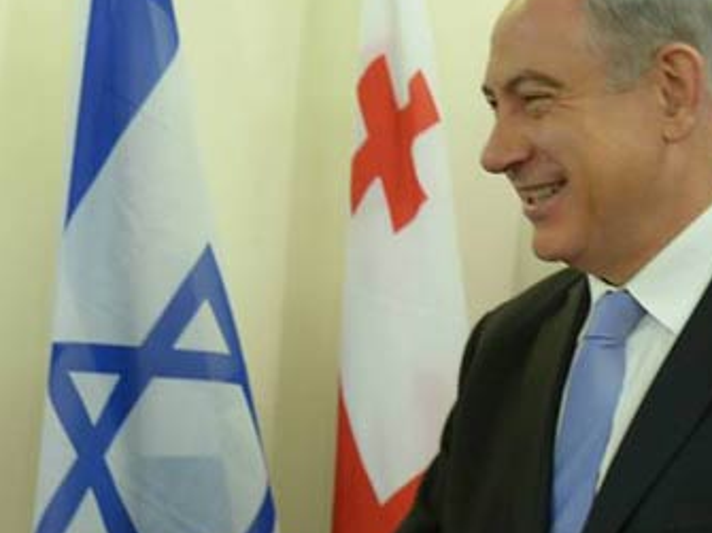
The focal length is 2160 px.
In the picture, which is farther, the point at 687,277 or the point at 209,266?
the point at 209,266

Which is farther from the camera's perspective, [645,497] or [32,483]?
[32,483]

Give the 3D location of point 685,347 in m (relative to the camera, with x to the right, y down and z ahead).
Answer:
(0.37, 0.09, 2.43)

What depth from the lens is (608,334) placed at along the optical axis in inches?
100

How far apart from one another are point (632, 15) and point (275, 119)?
145 cm

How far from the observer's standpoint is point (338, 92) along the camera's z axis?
3956 millimetres

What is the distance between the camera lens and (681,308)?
2.49 m

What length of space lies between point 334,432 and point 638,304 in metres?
1.52

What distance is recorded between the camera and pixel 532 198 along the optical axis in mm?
2649

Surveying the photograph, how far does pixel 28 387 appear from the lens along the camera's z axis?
3867mm

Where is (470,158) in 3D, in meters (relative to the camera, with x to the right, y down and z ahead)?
(0.21, -0.19, 3.92)

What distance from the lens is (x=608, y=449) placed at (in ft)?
8.19

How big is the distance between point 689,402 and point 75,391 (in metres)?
1.37

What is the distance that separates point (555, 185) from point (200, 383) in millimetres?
1063

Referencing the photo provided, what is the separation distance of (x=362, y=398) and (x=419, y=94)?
513 millimetres

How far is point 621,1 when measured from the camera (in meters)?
2.58

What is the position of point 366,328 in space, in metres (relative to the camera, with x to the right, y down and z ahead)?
(0.02, 0.10, 3.60)

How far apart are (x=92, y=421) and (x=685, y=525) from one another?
1.37 metres

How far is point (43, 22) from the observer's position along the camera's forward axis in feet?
12.6

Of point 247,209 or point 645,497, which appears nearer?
point 645,497

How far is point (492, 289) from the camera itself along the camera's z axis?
3.97m
